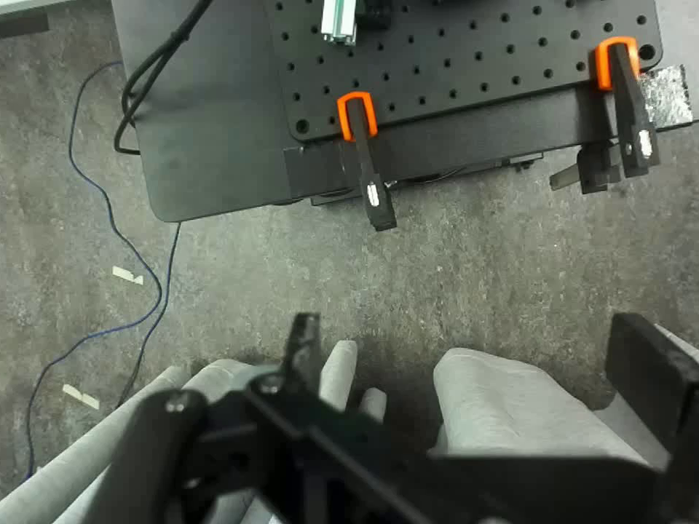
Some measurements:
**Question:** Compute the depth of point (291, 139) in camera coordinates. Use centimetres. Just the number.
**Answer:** 47.5

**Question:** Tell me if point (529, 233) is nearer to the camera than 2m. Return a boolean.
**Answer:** True

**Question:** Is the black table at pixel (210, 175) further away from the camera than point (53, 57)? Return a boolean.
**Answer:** False

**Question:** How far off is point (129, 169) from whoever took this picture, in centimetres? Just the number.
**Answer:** 163.3

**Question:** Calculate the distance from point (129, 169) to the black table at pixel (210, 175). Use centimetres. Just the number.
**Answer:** 127.8

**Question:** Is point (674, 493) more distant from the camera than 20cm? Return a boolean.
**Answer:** False

